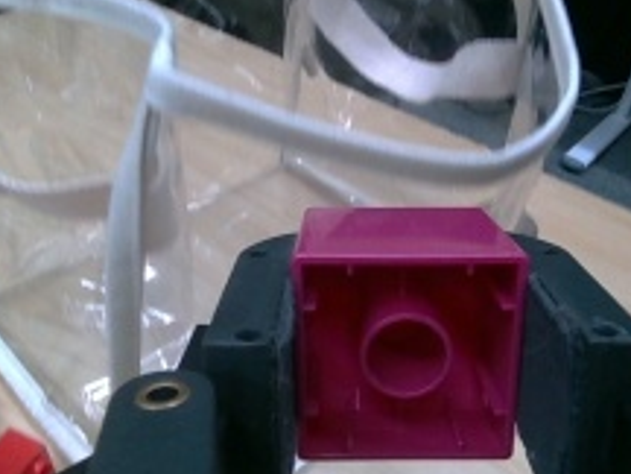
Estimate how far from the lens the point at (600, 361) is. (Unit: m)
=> Approximately 0.066 metres.
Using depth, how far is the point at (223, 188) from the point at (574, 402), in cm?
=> Approximately 40.3 centimetres.
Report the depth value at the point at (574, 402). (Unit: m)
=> Approximately 0.068 metres.
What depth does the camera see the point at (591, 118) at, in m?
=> Approximately 1.910 metres.
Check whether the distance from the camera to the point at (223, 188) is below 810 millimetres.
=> Yes.
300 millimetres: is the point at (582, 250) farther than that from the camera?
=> Yes.
